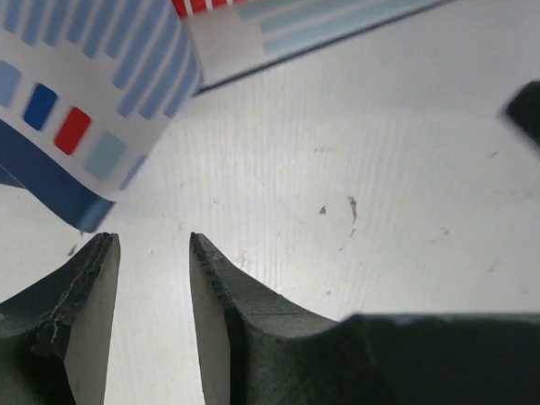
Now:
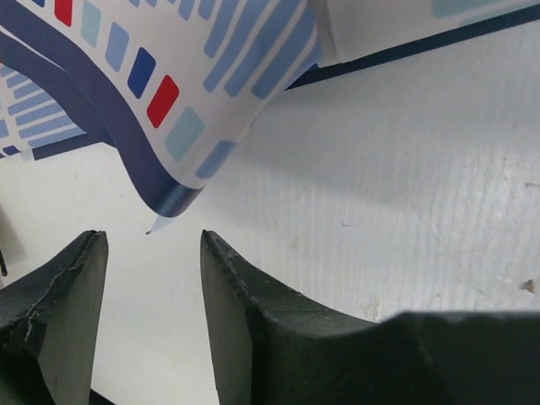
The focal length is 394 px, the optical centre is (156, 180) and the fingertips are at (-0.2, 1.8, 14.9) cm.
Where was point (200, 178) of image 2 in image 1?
[121, 190]
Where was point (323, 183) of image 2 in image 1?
[195, 175]
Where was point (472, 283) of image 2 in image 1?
[296, 218]
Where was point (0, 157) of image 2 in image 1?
out of view
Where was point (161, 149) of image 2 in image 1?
[80, 172]
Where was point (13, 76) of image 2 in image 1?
out of view
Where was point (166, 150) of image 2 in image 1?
[86, 172]
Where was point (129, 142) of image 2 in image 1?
[35, 172]
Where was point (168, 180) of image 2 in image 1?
[88, 199]
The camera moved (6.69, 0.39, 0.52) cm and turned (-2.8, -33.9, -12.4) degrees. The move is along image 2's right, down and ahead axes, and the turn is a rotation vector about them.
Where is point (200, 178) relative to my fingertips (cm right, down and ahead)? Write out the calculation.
Same point in image 1: (121, 190)
Lens distortion: small
Corrected for the turn = (121, 190) rotated by (2.8, 33.9, 12.4) degrees = (371, 190)
Parallax in x = 371 − 200 = 171 px
Pixels from centre = 371 − 156 = 215 px
Depth = (focal length × move right − pixels from centre × move ahead) / parallax = (394 × 6.69 − 215 × 0.52) / 171 = (2635.86 − 111.8) / 171 = 2524.06 / 171 = 14.8 cm
Right of the camera = (x − centre x) × depth / focal length = (200 − 156) × 14.8 / 394 = 1.7 cm
Down from the camera = (y − centre y) × depth / focal length = (178 − 180) × 14.8 / 394 = -0.1 cm
Offset = (right, down, depth) − fingertips = (1.7, -0.1, 14.8) − (-0.2, 1.8, 14.9) = (1.9, -1.9, -0.1) cm
Would the fingertips close on that exact spot? maybe
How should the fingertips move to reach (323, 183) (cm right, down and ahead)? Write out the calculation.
Same point in image 1: (195, 175)
Lens distortion: small
Corrected for the turn = (195, 175) rotated by (2.8, 33.9, 12.4) degrees = (482, 193)
Parallax in x = 482 − 323 = 159 px
Pixels from centre = 482 − 156 = 326 px
Depth = (focal length × move right − pixels from centre × move ahead) / parallax = (394 × 6.69 − 326 × 0.52) / 159 = (2635.86 − 169.52) / 159 = 2466.34 / 159 = 15.5 cm
Right of the camera ≈ 6.7 cm
Down from the camera ≈ 0.2 cm
Offset = (right, down, depth) − fingertips = (6.7, 0.2, 15.5) − (-0.2, 1.8, 14.9) = (6.9, -1.6, 0.6) cm
Would the fingertips close on that exact spot? no
